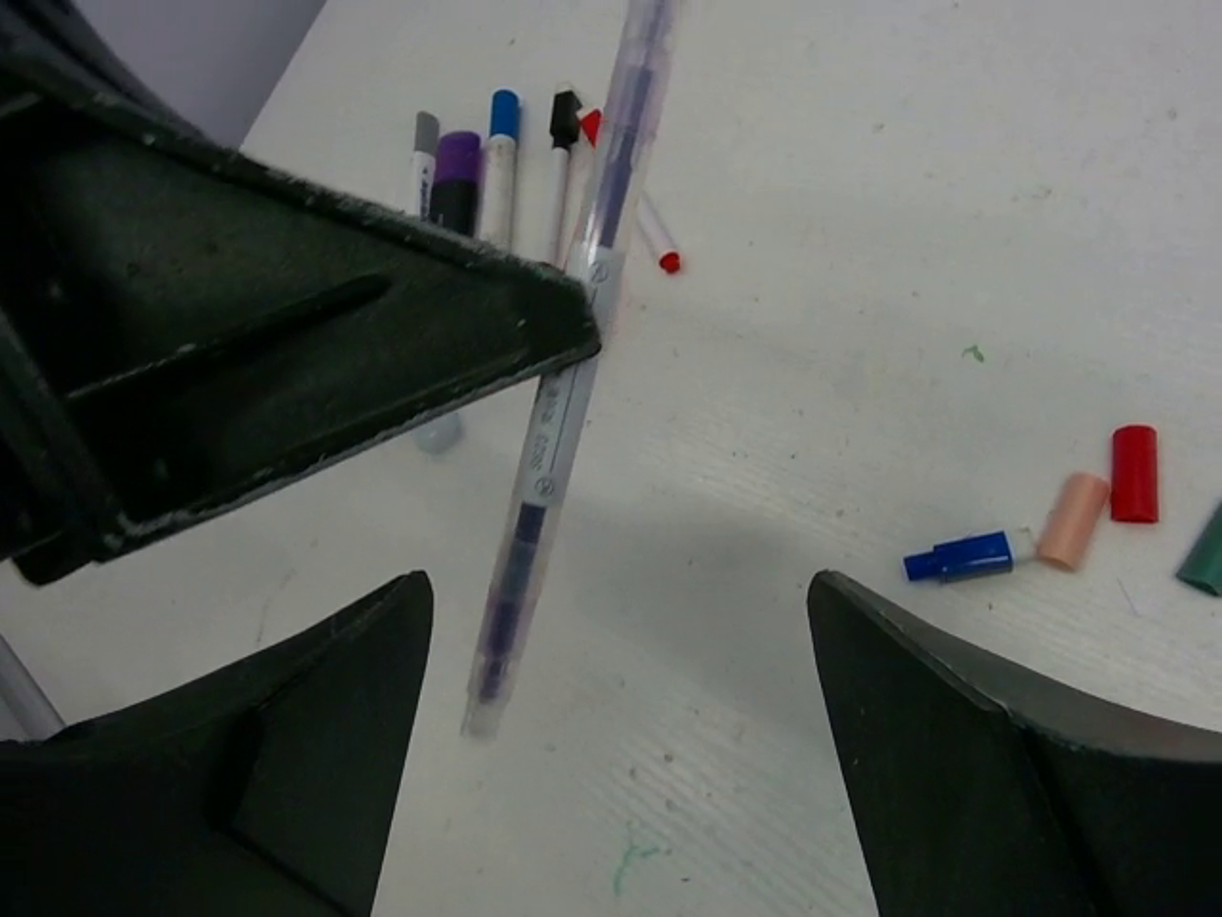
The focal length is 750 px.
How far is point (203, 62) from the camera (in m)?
0.53
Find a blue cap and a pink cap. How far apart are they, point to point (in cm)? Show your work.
Blue cap: pixel (982, 554), depth ≈ 24.3 cm
Pink cap: pixel (1083, 495), depth ≈ 24.0 cm
Difference in the image plane ≈ 3.7 cm
Depth difference = 24.3 - 24.0 = 0.3 cm
Straight-line distance = √(difference in the image plane² + depth difference²) = √(3.7² + 0.3²) = 3.7 cm
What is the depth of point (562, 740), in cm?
29.9
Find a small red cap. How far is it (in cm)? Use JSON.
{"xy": [1135, 444], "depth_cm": 23.8}
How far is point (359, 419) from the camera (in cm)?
12.3
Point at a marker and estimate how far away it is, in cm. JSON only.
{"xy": [499, 186], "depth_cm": 38.8}
